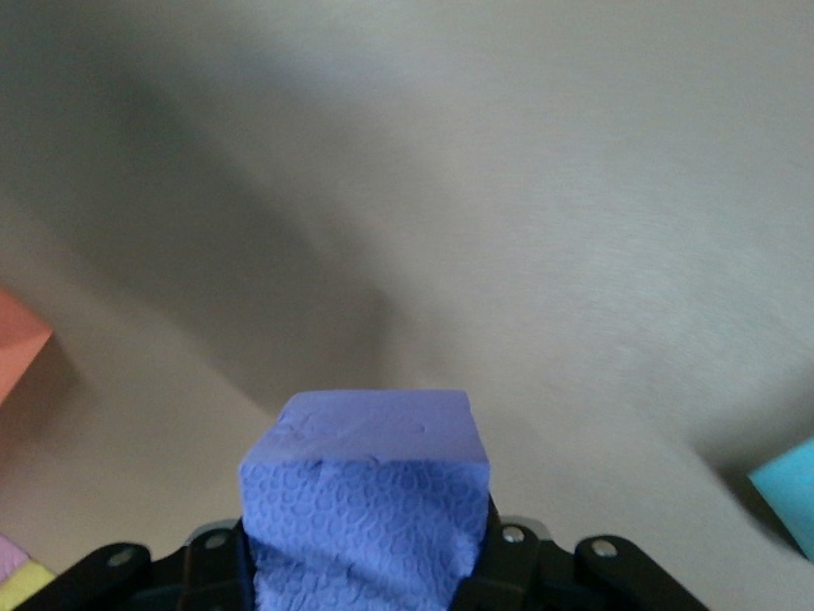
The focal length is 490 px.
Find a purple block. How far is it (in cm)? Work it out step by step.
Pixel: (365, 484)
Opposite edges: (243, 500), (487, 500)
Apparent span = 487 - 243 = 244 px
Physical span ≈ 5.8 cm
Distance = focal length * physical span / apparent span = 490 * 5.8 / 244 = 11.6 cm
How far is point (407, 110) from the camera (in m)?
0.201
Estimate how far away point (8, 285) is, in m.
0.239
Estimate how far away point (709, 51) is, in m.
0.185
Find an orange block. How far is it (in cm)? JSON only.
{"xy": [23, 334], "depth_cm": 22.9}
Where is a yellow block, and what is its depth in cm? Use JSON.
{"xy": [32, 575], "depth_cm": 27.4}
